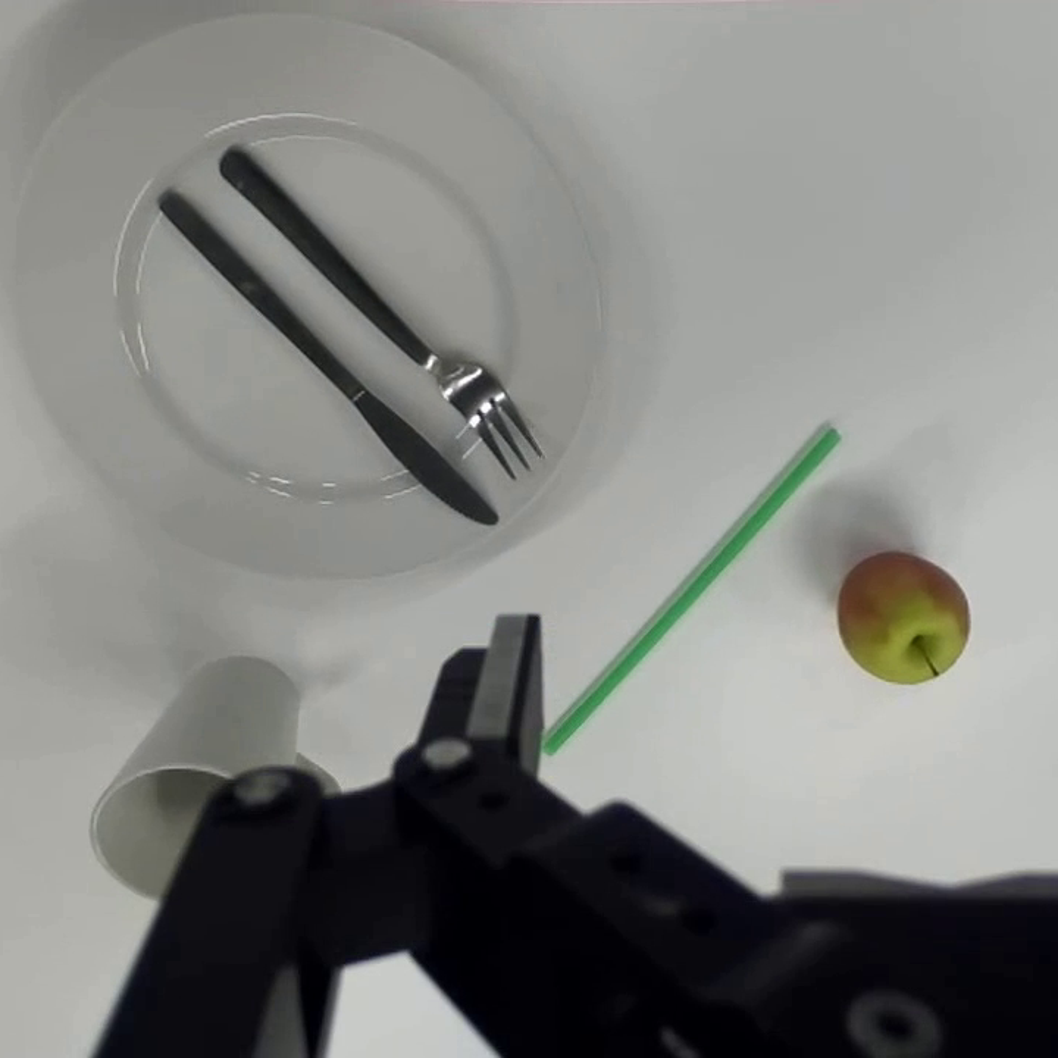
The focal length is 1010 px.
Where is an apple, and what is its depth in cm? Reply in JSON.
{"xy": [898, 600], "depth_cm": 51.0}
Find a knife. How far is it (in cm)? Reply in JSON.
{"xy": [401, 438], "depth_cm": 48.1}
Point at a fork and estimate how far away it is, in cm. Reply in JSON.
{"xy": [473, 391], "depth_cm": 48.0}
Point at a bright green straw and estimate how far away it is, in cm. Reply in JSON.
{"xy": [786, 482], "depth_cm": 53.4}
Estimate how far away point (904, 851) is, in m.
0.667
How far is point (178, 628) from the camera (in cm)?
53.9
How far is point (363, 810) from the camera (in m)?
0.113
